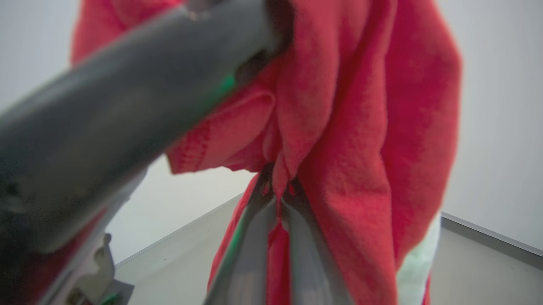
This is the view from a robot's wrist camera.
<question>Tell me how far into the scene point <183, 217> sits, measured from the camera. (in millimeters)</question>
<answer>Point <183, 217> sits about 728 millimeters away.</answer>
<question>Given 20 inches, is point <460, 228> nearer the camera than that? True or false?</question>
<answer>False</answer>
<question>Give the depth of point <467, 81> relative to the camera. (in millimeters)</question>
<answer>About 498 millimeters from the camera.</answer>
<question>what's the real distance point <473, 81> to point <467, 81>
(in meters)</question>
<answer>That's roughly 0.013 meters.</answer>
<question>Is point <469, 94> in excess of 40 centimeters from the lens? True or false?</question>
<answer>True</answer>
